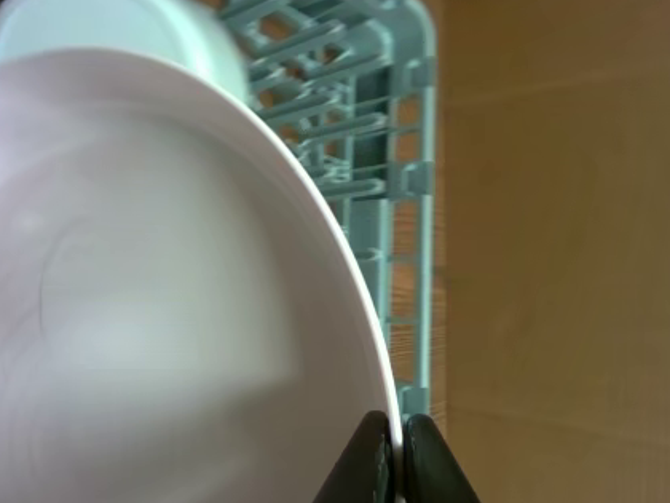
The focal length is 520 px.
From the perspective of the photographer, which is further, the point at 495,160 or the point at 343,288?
the point at 495,160

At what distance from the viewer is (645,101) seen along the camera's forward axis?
48.7cm

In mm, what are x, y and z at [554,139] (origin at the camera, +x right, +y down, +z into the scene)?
(242, -123, 546)

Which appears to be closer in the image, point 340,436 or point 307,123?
point 340,436

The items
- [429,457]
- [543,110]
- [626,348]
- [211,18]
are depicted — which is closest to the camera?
[429,457]

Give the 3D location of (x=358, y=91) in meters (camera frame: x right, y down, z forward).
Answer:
(0.021, -0.140, 0.454)

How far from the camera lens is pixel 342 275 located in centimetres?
10.2

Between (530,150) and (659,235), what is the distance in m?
0.165

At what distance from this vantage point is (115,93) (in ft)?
0.396

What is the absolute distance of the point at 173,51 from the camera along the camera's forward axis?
0.234m

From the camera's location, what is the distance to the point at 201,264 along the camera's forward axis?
11.2 centimetres

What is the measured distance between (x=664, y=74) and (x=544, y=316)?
0.901 feet

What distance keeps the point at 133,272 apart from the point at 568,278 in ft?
1.664

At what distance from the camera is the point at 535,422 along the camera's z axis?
1.782ft

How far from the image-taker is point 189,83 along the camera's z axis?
11.3 cm

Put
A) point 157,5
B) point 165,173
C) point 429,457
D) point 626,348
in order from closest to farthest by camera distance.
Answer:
point 429,457 < point 165,173 < point 157,5 < point 626,348

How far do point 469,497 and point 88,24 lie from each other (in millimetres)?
244

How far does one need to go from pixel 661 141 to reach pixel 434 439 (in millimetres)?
520

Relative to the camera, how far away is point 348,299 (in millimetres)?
101

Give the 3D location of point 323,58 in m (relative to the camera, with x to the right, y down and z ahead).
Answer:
(-0.009, -0.160, 0.432)

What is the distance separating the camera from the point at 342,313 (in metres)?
0.101

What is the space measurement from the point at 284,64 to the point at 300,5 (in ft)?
0.161

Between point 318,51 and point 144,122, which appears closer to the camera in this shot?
point 144,122
